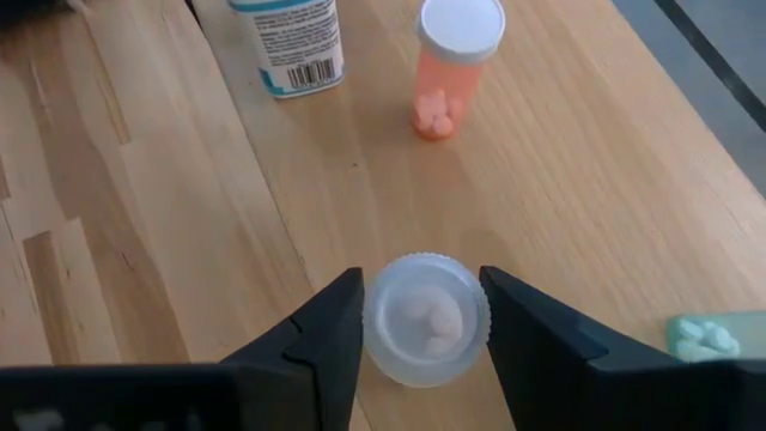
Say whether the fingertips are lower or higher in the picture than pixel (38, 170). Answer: lower
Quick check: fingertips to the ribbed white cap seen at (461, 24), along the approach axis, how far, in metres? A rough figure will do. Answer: 0.03 m
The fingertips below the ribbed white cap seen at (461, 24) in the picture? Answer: yes
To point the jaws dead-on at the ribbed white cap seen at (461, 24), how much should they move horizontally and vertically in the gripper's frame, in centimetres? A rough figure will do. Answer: right 1 cm and up 7 cm
